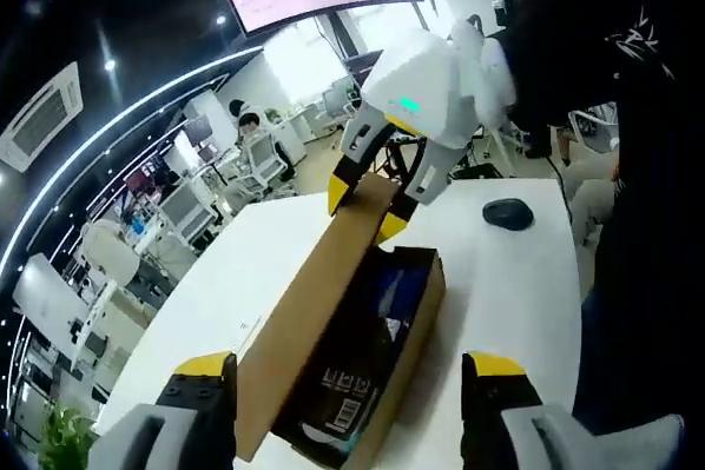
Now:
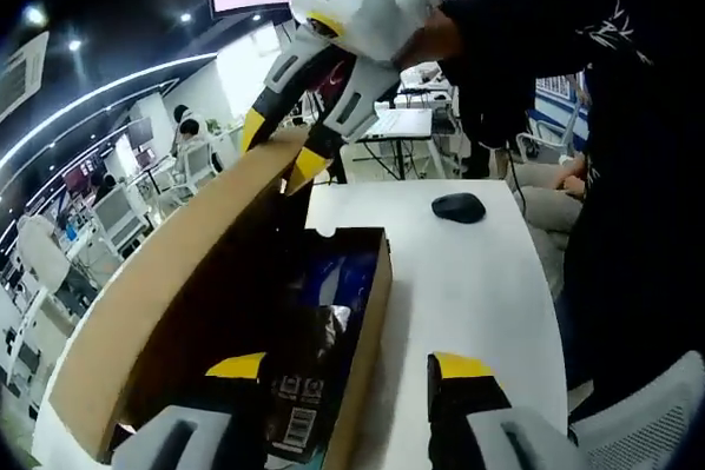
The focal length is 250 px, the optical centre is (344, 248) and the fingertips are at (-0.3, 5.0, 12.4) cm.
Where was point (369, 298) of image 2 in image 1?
[414, 316]
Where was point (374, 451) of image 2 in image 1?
[410, 438]
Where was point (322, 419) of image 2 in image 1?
[363, 410]
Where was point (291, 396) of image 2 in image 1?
[345, 389]
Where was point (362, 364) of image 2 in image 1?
[405, 367]
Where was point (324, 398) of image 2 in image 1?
[368, 394]
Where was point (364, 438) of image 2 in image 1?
[400, 425]
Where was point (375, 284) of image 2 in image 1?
[424, 301]
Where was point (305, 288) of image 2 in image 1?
[367, 299]
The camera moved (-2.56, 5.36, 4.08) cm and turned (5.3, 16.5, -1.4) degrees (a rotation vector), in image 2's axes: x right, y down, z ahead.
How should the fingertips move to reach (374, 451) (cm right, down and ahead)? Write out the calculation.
Match in image 1: (410, 438)
Lens distortion: too large to triangulate
Estimated depth ≈ 17.6 cm
Right of the camera ≈ 2.8 cm
Down from the camera ≈ 19.3 cm
Offset = (right, down, depth) − fingertips = (2.8, 19.3, 17.6) − (-0.3, 5.0, 12.4) = (3.1, 14.3, 5.2) cm
Between the fingers? no
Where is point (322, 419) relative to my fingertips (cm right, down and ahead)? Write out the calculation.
Match in image 1: (363, 410)
Lens distortion: too large to triangulate
Estimated depth ≈ 15.7 cm
Right of the camera ≈ -1.7 cm
Down from the camera ≈ 13.1 cm
Offset = (right, down, depth) − fingertips = (-1.7, 13.1, 15.7) − (-0.3, 5.0, 12.4) = (-1.4, 8.1, 3.3) cm
Between the fingers? no
